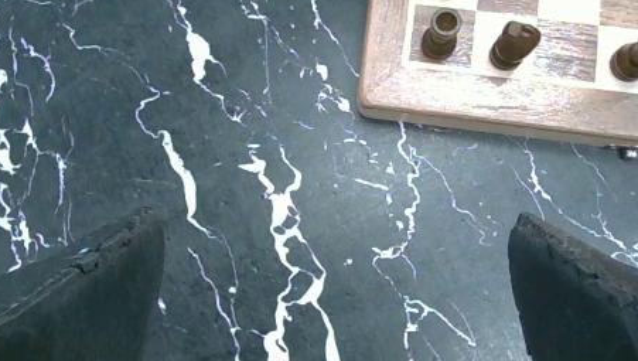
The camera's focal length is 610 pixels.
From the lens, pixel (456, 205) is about 31.4 cm away.
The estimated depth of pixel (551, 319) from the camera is 11.8 cm.
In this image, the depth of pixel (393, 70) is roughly 30.0 cm.
